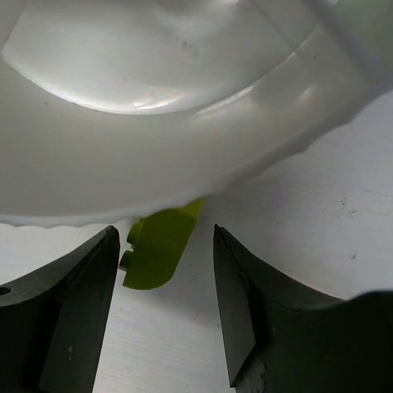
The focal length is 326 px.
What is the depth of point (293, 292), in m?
0.08
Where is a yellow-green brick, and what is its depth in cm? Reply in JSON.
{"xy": [156, 248], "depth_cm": 13.1}
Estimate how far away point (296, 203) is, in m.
0.14
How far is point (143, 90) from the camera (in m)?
0.13
